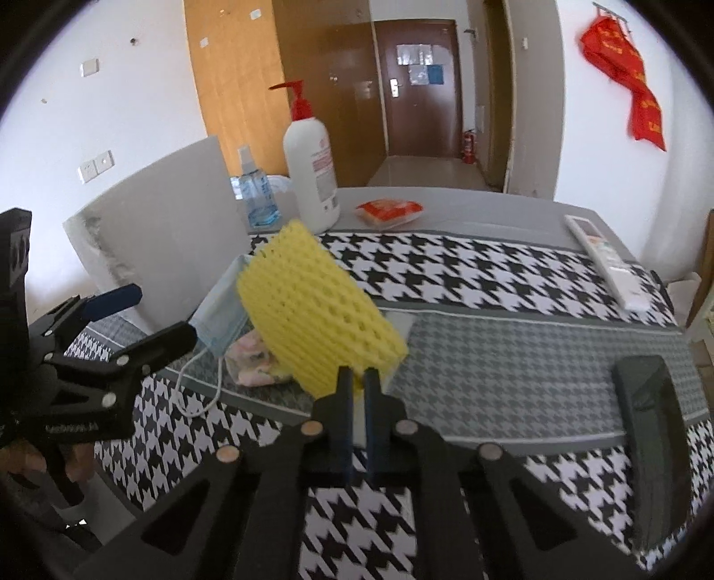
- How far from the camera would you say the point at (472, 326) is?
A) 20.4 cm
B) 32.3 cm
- A
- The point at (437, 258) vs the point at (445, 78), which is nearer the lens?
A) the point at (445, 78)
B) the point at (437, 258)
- B
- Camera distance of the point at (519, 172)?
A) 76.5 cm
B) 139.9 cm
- B
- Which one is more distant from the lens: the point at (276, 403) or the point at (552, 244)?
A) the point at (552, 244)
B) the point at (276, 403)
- A
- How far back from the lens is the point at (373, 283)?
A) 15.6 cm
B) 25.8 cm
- B
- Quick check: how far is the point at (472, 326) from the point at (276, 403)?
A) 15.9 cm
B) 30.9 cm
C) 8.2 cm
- A
